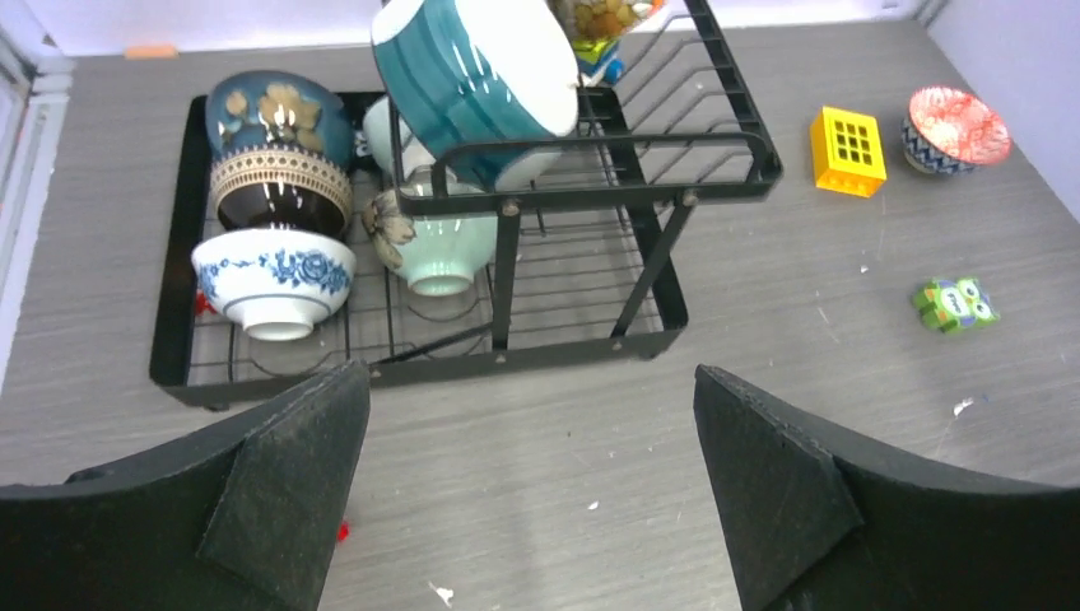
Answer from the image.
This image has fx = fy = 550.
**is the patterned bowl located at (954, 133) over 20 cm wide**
no

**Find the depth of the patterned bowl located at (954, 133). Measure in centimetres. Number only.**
63.0

